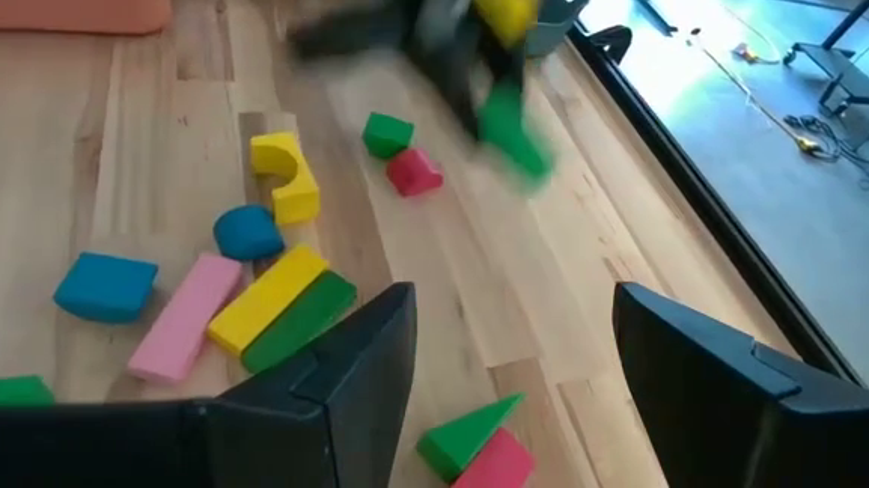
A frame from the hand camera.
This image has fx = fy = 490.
Horizontal move in the image needed to bring the red block at 413,173 to the yellow bar at 256,308: left.
In this shot, the vertical image direction of the yellow bar at 256,308 with respect to the red block at 413,173 is down.
Going from the yellow bar at 256,308 to the small green block at 326,298 in camera left/right, up/down and forward/back terms: 3.5 centimetres right, 0.2 centimetres up and 1.8 centimetres forward.
